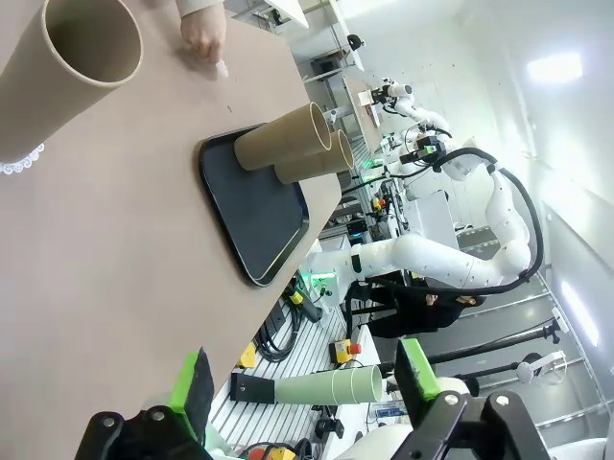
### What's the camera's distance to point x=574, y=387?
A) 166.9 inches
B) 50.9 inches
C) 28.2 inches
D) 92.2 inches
D

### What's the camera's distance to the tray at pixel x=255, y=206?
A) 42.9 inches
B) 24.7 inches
B

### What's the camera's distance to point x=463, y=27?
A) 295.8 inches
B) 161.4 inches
B

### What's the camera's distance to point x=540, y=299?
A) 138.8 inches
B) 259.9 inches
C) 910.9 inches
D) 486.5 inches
A

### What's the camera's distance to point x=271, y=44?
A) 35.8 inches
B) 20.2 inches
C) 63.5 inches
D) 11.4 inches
A

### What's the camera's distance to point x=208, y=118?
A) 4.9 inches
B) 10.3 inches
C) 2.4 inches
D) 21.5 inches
D

